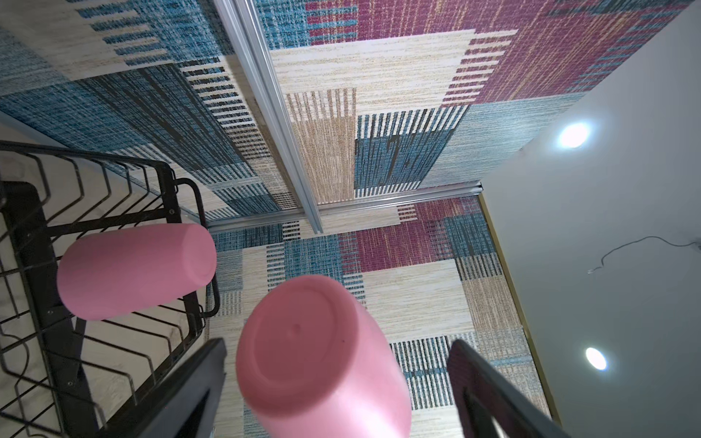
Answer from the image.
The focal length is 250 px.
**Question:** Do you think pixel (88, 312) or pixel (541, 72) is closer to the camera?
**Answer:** pixel (88, 312)

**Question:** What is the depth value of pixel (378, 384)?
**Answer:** about 11.1 centimeters

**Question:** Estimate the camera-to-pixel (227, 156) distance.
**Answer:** about 54.1 centimeters

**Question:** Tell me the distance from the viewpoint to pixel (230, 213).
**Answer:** about 81.8 centimeters

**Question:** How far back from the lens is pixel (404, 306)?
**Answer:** about 75.8 centimeters

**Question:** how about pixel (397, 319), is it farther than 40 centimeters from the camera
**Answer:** yes

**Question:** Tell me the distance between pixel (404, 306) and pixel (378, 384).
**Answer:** about 70.2 centimeters

